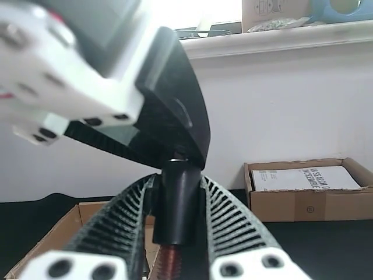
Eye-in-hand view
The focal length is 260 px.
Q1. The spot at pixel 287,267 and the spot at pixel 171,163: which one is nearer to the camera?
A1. The spot at pixel 287,267

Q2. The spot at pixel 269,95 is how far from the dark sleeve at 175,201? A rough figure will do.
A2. 391 millimeters

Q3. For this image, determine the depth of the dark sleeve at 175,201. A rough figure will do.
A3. 119 millimeters

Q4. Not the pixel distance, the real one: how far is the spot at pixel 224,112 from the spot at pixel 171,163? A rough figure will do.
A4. 366 millimeters

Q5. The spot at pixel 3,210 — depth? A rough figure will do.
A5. 552 millimeters

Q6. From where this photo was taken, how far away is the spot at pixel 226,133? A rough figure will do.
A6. 490 millimeters

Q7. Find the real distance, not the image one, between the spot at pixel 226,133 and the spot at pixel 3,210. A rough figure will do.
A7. 493 millimeters

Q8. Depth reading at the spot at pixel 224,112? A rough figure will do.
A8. 481 millimeters

